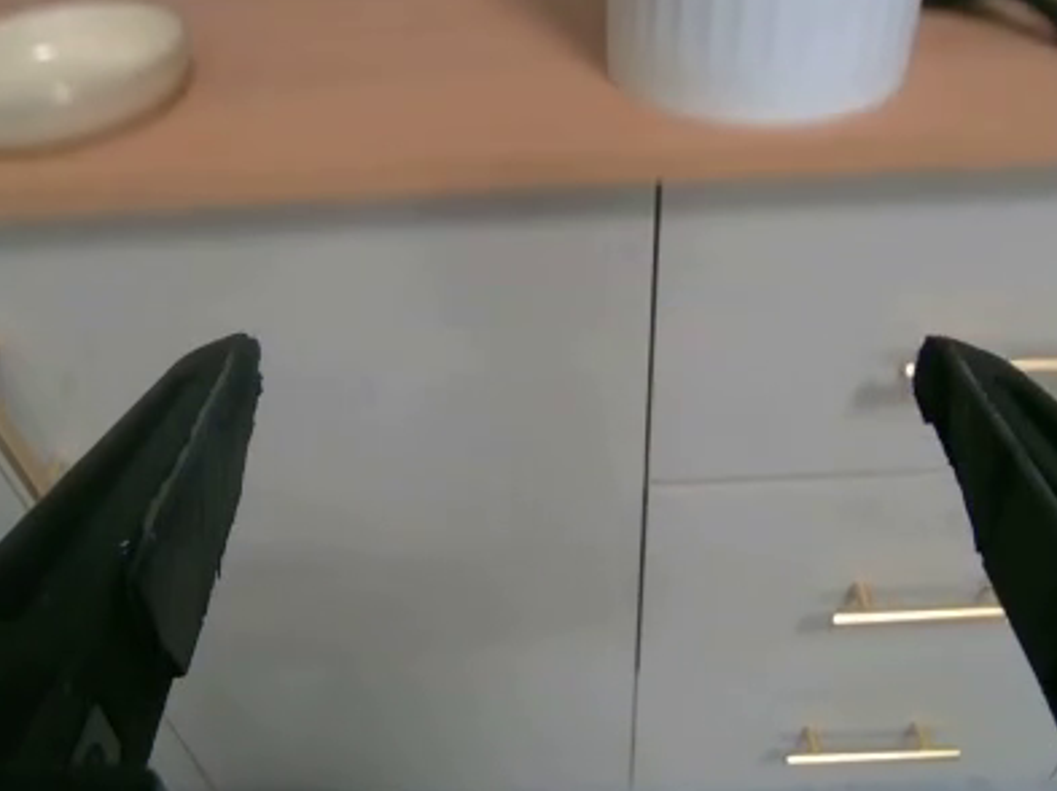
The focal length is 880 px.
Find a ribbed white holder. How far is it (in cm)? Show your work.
Location: (770, 1)
Endpoints: (606, 12), (918, 12)
Apparent size = 918 - 606 = 312 px
Physical size ≈ 13.2 cm
Distance from the camera = focal length · physical size / apparent size = 880 · 13.2 / 312 = 37.2 cm
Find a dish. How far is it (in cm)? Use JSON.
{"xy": [44, 71], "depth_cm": 44.9}
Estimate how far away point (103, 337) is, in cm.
45.3
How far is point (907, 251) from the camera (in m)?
0.415
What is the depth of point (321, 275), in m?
0.423
